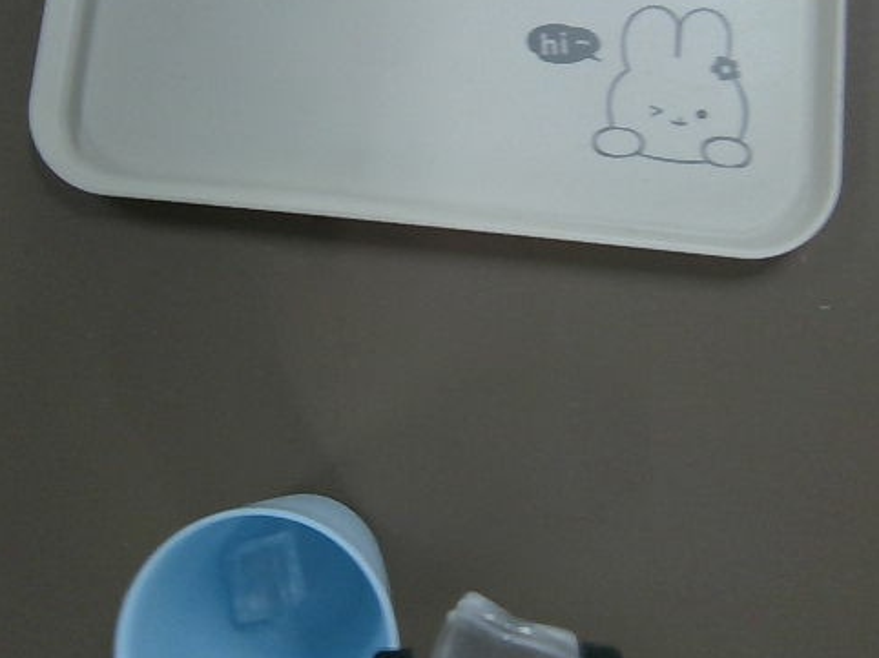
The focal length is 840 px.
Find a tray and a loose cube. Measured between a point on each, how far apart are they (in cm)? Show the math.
Tray: pixel (438, 19), depth ≈ 33.7 cm
Loose cube: pixel (267, 580), depth ≈ 30.3 cm
Difference in the image plane ≈ 22.0 cm
Depth difference = 33.7 - 30.3 = 3.4 cm
Distance = √(difference in the image plane² + depth difference²) = √(22.0² + 3.4²) = 22.3 cm
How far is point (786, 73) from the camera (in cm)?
32.8
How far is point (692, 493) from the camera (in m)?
0.310
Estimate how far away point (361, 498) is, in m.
0.313
